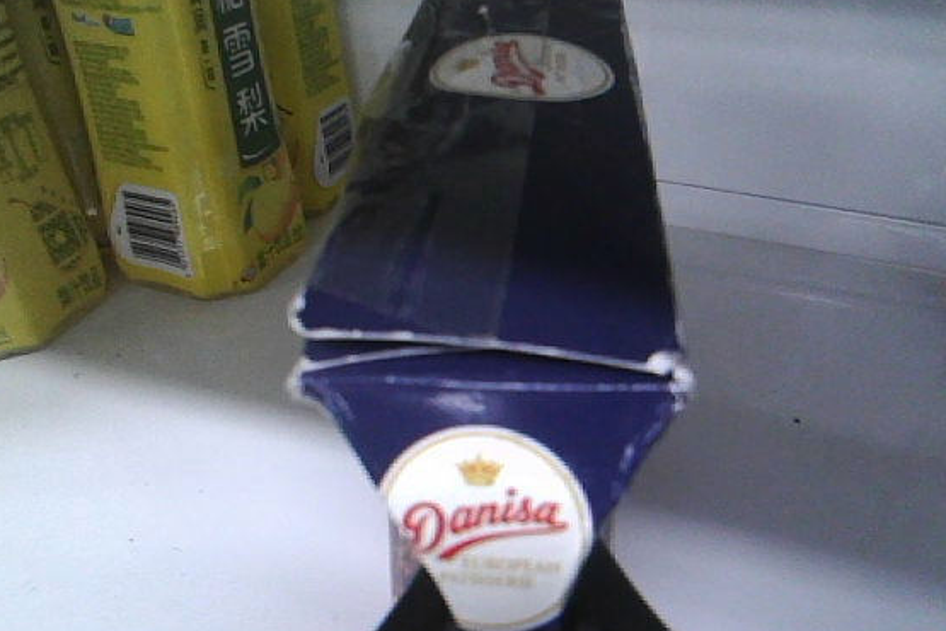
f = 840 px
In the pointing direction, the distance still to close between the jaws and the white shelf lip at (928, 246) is 9 inches.
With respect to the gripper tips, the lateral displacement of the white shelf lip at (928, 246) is 7 inches to the right.
